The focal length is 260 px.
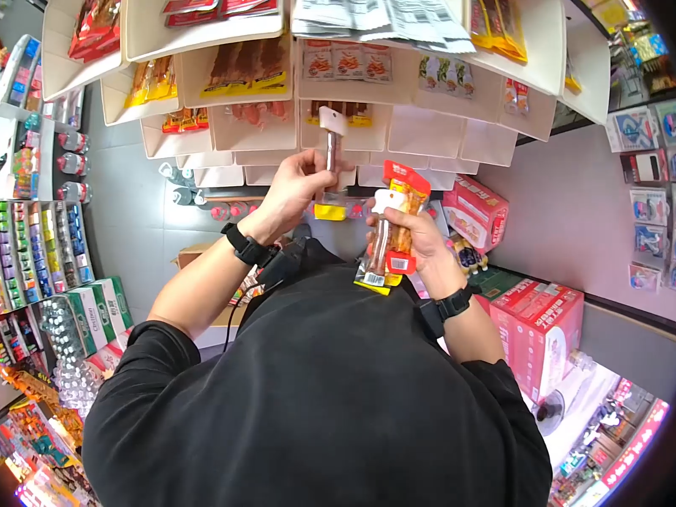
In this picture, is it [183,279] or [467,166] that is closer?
[183,279]

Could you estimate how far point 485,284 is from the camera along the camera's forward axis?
1.129 metres

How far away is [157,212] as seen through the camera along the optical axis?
1234mm

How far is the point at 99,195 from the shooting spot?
1.167m

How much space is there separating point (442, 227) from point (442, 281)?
958mm

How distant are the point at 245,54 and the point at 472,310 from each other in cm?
67.3

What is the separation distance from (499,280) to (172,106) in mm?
1417

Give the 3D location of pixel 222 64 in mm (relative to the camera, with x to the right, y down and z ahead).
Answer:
(-239, -402, 403)

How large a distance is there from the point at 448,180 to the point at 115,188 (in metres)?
1.930

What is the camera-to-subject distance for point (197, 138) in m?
0.586

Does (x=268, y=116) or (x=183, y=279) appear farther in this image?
(x=268, y=116)

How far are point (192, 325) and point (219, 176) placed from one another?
0.751 m

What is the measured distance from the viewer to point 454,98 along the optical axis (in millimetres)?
479

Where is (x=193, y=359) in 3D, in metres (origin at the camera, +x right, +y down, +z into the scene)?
(-0.171, 0.134, 0.261)

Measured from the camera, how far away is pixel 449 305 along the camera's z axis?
0.392 metres

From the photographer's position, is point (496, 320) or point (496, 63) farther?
point (496, 320)

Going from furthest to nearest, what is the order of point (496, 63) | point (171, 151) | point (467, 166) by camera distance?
point (467, 166) > point (171, 151) > point (496, 63)

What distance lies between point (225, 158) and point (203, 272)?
1.916 ft

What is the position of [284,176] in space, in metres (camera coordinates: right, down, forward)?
(-0.072, -0.104, 0.335)

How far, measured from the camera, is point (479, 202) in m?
0.986

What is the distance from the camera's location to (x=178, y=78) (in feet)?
1.080

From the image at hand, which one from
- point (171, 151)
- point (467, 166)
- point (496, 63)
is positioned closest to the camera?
point (496, 63)

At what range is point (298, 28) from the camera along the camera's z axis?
0.641 feet
